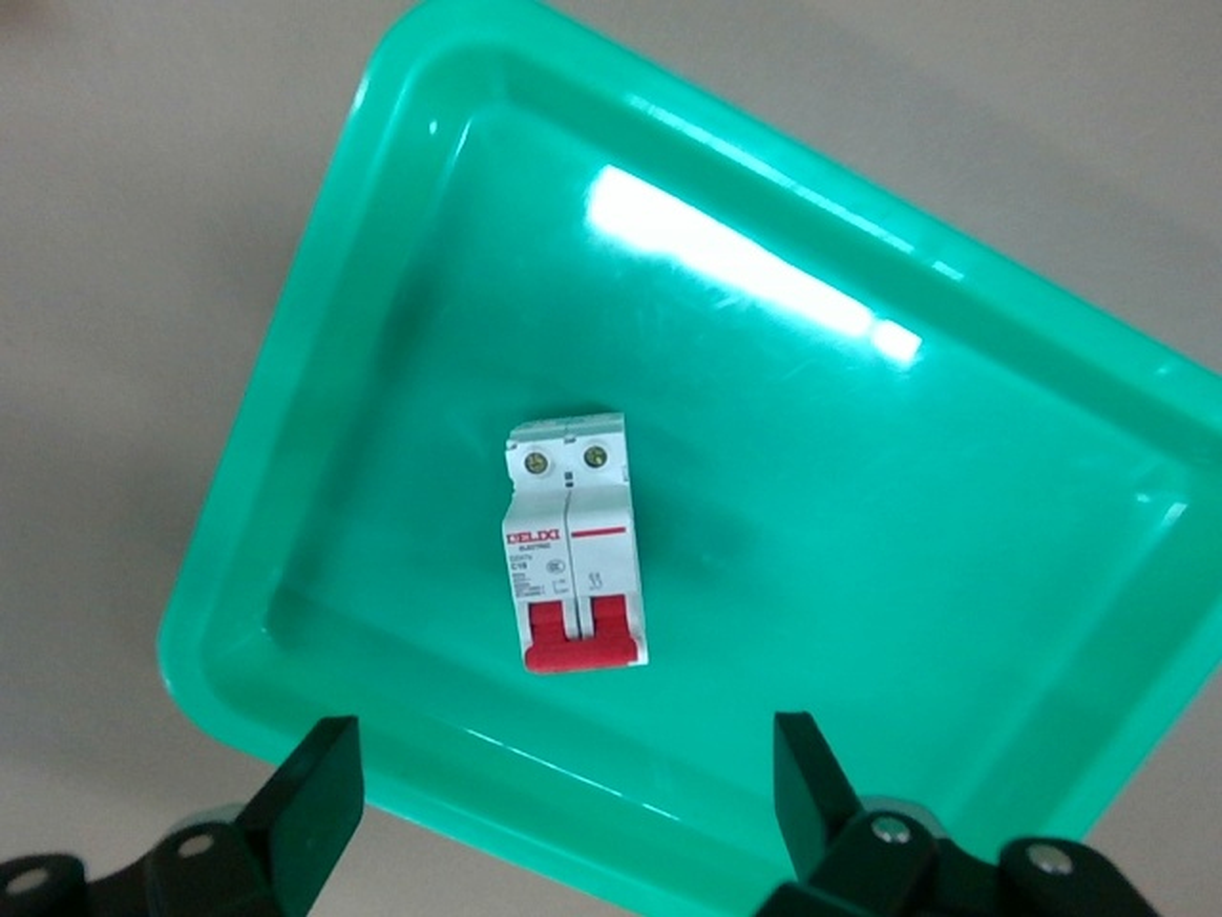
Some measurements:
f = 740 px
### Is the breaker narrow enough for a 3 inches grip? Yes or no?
yes

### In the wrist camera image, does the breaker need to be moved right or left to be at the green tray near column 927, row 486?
right

